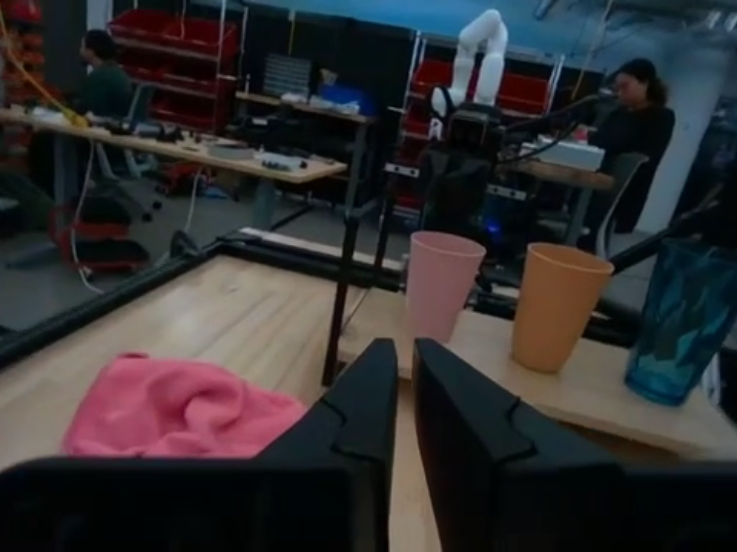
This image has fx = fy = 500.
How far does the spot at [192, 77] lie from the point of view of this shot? Maybe 405.7 centimeters.
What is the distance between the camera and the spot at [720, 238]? The camera is 65.6 centimeters from the spot at [720, 238].
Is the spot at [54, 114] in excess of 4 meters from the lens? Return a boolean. False
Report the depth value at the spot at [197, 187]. The spot at [197, 187] sits about 373.6 centimeters away.
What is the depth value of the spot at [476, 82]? I'd say 249.6 centimeters.
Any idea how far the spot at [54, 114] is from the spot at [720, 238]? 267.3 centimeters
